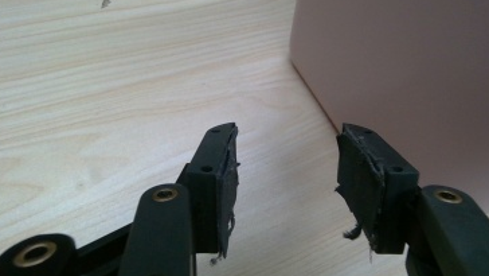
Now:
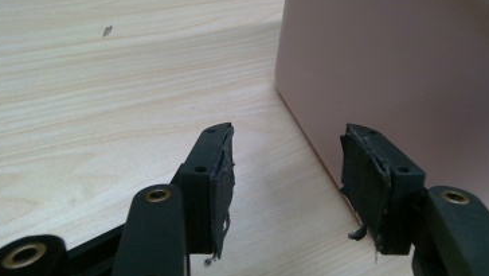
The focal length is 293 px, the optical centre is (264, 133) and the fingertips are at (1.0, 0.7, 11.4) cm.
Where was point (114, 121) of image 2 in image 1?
[119, 100]
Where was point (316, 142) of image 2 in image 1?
[335, 118]
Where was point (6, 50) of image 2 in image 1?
out of view
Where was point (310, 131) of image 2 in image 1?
[329, 106]
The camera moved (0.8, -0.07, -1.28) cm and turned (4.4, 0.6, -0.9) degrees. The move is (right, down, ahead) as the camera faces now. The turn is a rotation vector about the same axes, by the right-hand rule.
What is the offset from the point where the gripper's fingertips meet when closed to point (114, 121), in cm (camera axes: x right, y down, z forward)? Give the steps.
Match in image 1: (119, 100)
Lens distortion: small
Without the rotation = (119, 100) rotated by (-4.4, -0.6, 0.9) degrees = (116, 120)
Disparity in x = 116 - 114 = 2 px, too small to triangulate
Depth by eye ≈ 18.8 cm
Right of the camera = (x - centre x) × depth / focal length = (114 - 264) × 18.8 / 293 = -9.6 cm
Down from the camera = (y - centre y) × depth / focal length = (121 - 133) × 18.8 / 293 = -0.8 cm
From the fingertips = (right, down, depth) - fingertips = (-9.6, -0.8, 18.8) - (1.0, 0.7, 11.4) = (-10.6, -1.5, 7.4) cm
Between the fingers? no
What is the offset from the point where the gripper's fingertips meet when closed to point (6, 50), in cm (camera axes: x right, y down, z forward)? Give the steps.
Match in image 1: out of view, so can't triangulate
Depth by eye ≈ 21.6 cm
Right of the camera ≈ -19.3 cm
Down from the camera ≈ -6.2 cm
From the fingertips = (right, down, depth) - fingertips = (-19.3, -6.2, 21.6) - (1.0, 0.7, 11.4) = (-20.3, -6.9, 10.2) cm
Between the fingers? no
